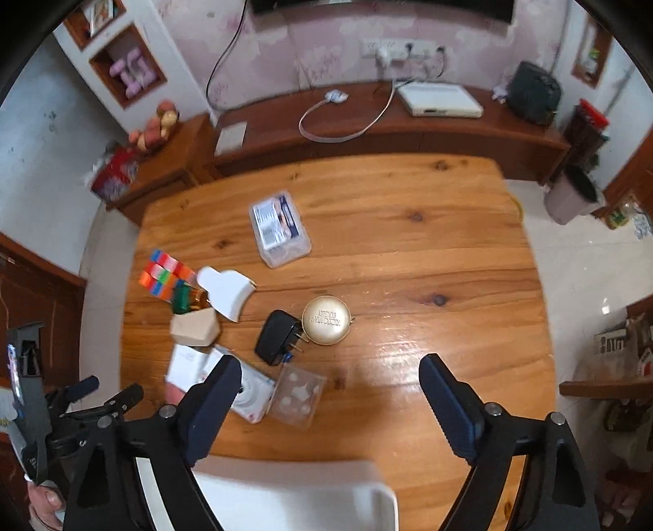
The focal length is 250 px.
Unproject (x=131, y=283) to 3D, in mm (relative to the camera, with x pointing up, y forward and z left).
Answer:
(-23, 347, 342)

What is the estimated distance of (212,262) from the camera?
332 mm

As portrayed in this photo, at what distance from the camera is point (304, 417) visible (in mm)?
239

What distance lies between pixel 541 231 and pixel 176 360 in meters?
1.468

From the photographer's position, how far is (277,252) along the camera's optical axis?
0.969 feet

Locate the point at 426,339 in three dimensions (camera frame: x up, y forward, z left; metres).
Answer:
(-0.079, 0.254, -0.111)

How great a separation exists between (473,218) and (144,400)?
0.548m

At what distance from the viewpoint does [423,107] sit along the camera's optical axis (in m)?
0.768

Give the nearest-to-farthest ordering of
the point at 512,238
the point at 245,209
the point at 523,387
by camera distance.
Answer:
1. the point at 523,387
2. the point at 512,238
3. the point at 245,209

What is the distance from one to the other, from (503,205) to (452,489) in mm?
390

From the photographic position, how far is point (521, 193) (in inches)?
40.14

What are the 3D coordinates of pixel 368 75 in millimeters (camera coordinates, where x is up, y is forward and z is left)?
(895, 924, -188)

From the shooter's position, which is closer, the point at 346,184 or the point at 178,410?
the point at 178,410

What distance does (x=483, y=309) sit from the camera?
25.5cm

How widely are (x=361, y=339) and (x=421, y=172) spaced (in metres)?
0.257

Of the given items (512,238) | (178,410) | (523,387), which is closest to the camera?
(178,410)

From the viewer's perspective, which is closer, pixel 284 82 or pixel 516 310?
pixel 516 310

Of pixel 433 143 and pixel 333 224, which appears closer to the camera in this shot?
pixel 333 224

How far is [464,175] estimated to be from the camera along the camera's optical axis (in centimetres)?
33.2

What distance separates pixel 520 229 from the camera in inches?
11.24

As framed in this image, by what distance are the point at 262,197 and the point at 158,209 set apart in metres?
0.231

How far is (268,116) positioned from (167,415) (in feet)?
3.720

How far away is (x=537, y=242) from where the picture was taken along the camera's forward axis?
2.976 ft
